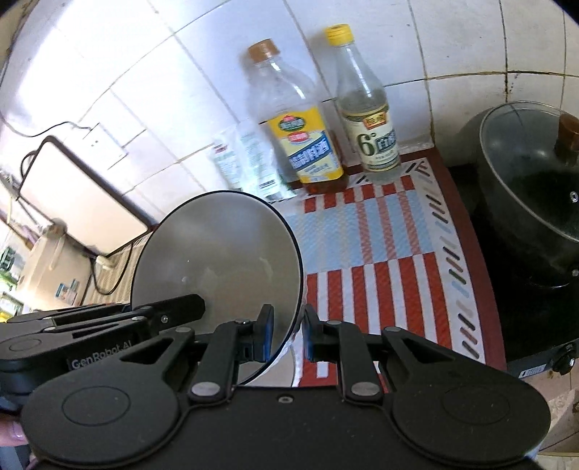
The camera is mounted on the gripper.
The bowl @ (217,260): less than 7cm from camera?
no
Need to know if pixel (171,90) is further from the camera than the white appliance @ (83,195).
no
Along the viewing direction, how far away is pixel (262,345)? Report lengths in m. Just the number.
0.096
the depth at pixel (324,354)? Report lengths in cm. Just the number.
9.3
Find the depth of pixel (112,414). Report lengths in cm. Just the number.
4.1
